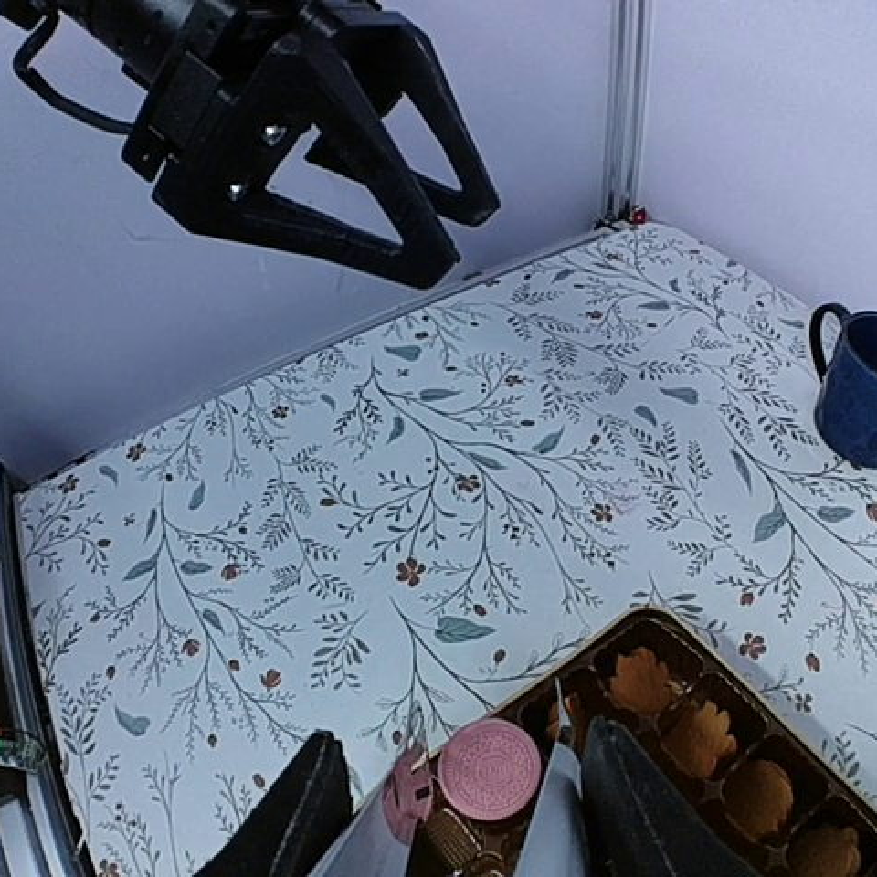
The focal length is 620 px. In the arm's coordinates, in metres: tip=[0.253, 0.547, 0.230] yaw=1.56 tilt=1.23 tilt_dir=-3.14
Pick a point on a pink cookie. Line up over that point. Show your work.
Pink cookie: at (490, 762)
Going straight down, the gripper lands at: (490, 860)
Gap right in the picture ~ 0.002 m
Gap up in the picture ~ 0.042 m
Picture right, in the arm's axes = (cos(yaw), sin(yaw)) = (cos(1.56), sin(1.56)) = (0.011, 1.000)
Picture up, in the arm's axes = (-sin(yaw), cos(yaw)) = (-1.000, 0.011)
Move = gap right * picture right + gap up * picture up = 0.002 * (0.011, 1.000) + 0.042 * (-1.000, 0.011) = (-0.042, 0.002) m
Goal = tip + move = (0.253, 0.547) + (-0.042, 0.002) = (0.211, 0.549) m
Distance to move = sqrt((-0.042)**2 + 0.002**2) = 0.042 m
Lined up before the move (within 0.02 m)? 0.042 >= 0.02, so no
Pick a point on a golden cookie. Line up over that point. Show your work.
Golden cookie: at (759, 790)
Going straight down, the gripper lands at: (490, 860)
Gap right in the picture ~ 0.123 m
Gap up in the picture ~ 0.017 m
Picture right, in the arm's axes = (cos(yaw), sin(yaw)) = (cos(1.56), sin(1.56)) = (0.011, 1.000)
Picture up, in the arm's axes = (-sin(yaw), cos(yaw)) = (-1.000, 0.011)
Move = gap right * picture right + gap up * picture up = 0.123 * (0.011, 1.000) + 0.017 * (-1.000, 0.011) = (-0.016, 0.123) m
Goal = tip + move = (0.253, 0.547) + (-0.016, 0.123) = (0.237, 0.670) m
Distance to move = sqrt((-0.016)**2 + 0.123**2) = 0.124 m
Lined up before the move (within 0.02 m)? 0.124 >= 0.02, so no
